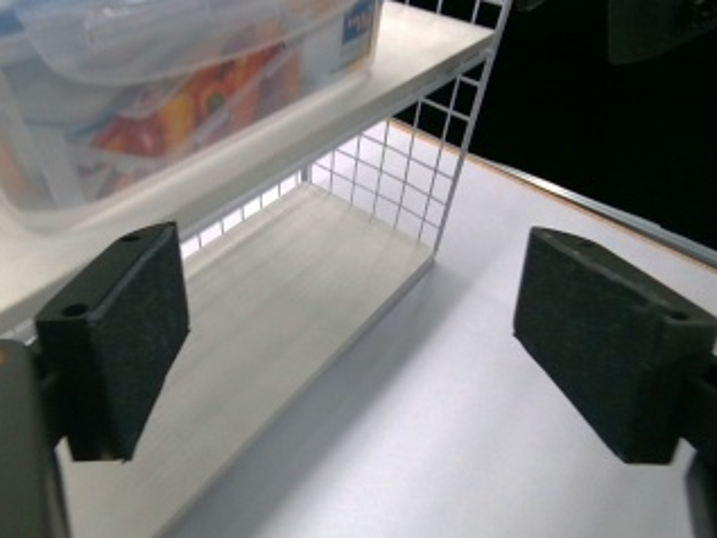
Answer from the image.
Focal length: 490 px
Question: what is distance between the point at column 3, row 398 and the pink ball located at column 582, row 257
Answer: I can't answer that: there isn't a pink ball in the photo.

